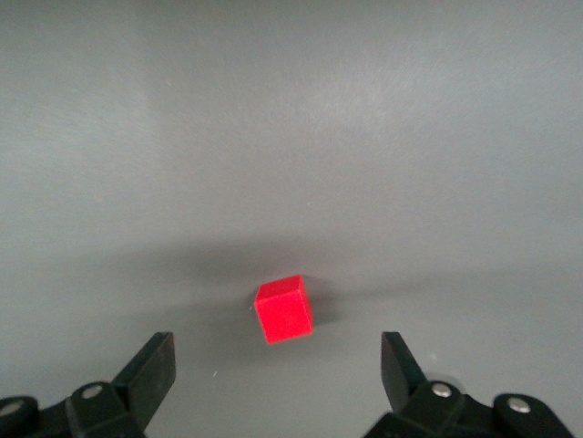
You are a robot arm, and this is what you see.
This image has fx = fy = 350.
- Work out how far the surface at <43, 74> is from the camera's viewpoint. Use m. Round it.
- 0.26 m
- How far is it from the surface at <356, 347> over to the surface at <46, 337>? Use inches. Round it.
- 10 in
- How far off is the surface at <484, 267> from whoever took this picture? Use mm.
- 282 mm
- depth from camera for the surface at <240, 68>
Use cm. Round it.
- 26 cm
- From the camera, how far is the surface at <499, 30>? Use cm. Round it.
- 25 cm
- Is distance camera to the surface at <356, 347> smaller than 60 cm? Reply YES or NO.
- YES
